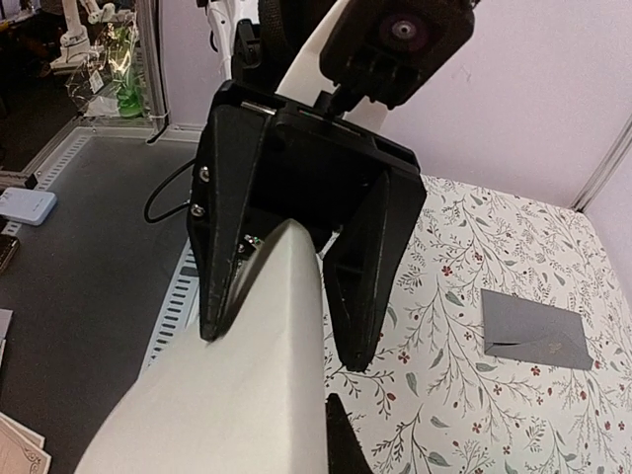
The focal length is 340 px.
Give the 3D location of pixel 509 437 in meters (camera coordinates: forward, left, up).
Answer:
(0.322, -0.241, -0.255)

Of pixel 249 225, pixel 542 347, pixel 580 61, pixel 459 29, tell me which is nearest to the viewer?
pixel 459 29

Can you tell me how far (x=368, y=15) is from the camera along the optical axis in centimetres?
8.7

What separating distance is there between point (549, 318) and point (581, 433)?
19.4 centimetres

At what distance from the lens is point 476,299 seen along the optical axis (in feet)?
1.502

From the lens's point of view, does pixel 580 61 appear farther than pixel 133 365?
Yes

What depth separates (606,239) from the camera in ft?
1.934

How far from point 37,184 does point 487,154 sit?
3.055ft

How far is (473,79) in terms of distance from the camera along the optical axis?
0.532 meters

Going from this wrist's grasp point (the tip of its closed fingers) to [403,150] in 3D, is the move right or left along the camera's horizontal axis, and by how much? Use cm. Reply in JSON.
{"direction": "right", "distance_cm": 4.0}

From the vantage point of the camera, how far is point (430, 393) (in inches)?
14.18

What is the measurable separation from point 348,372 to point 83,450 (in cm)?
32.4

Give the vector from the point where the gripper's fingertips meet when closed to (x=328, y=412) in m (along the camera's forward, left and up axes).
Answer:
(-0.014, -0.002, 0.006)

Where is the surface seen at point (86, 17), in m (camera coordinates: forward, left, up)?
(0.752, 0.747, 0.704)

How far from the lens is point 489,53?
489 mm

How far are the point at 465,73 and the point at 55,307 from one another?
0.761 metres

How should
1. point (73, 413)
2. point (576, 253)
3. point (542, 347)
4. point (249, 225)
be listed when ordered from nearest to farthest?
1. point (249, 225)
2. point (73, 413)
3. point (542, 347)
4. point (576, 253)

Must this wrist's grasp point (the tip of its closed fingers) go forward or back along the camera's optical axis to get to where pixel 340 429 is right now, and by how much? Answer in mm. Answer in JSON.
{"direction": "back", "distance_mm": 21}

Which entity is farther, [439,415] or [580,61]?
[580,61]

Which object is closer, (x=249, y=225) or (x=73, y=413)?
(x=249, y=225)

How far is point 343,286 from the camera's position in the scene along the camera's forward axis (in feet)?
0.471

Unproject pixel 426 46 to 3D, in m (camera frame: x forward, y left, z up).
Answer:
(0.094, -0.035, 0.061)

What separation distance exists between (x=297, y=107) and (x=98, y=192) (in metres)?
0.524

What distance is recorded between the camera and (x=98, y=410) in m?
0.290

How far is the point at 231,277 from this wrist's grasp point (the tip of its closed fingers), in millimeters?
48

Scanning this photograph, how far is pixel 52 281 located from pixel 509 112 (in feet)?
2.778

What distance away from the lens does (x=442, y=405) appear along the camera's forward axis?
0.350m
